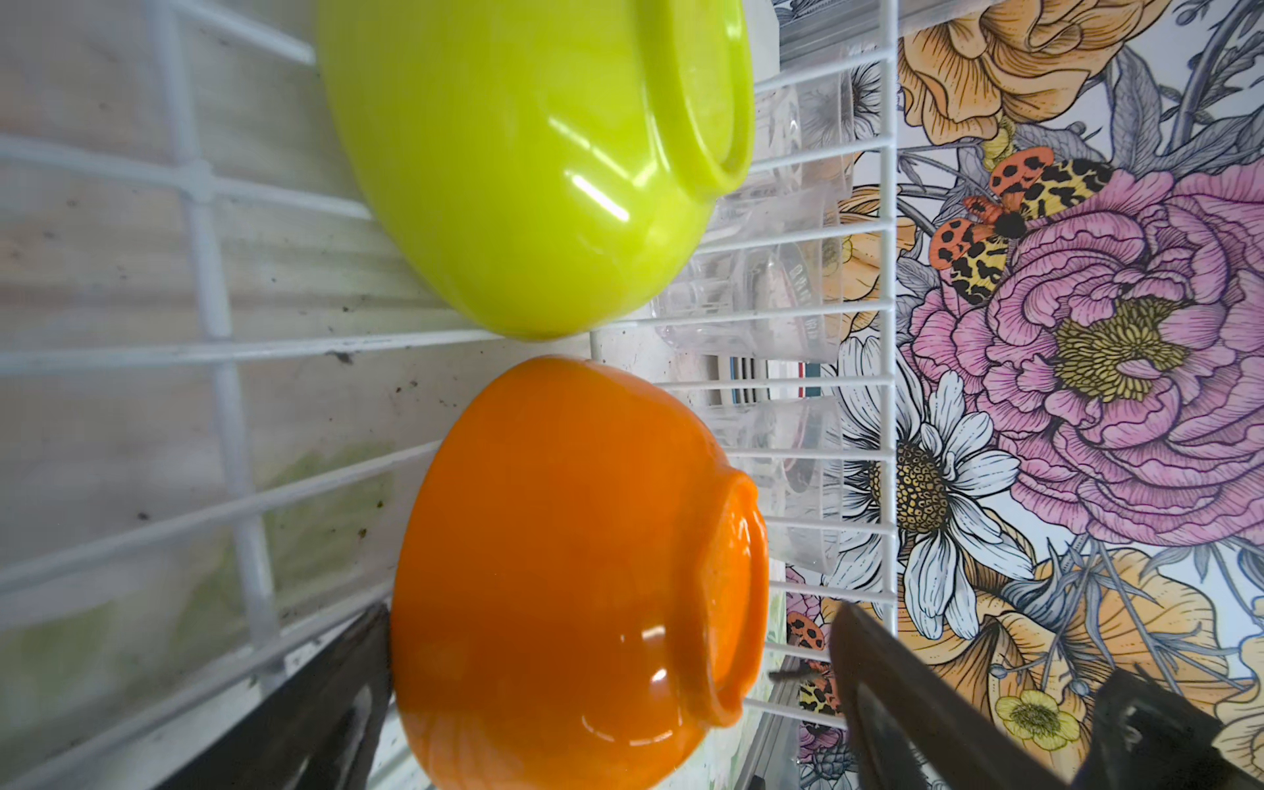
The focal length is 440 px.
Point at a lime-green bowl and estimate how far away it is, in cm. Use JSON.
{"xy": [546, 130], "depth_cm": 7.8}
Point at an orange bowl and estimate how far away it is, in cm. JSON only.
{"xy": [581, 607], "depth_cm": 8.4}
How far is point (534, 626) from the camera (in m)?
0.08
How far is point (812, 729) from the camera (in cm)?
60.6
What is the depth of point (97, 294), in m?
0.08
